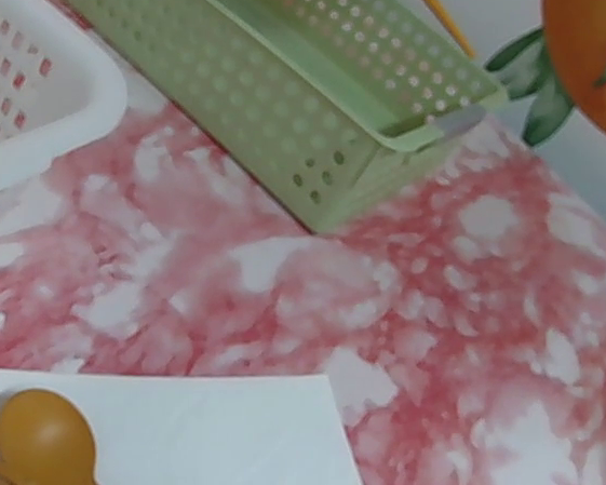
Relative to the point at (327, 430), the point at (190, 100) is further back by 110 mm.
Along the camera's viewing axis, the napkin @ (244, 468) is 308 mm out.
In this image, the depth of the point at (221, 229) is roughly 406 mm.
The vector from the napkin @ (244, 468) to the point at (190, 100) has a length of 242 mm.
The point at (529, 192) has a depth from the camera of 634 mm.
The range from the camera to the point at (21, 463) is 242 mm.
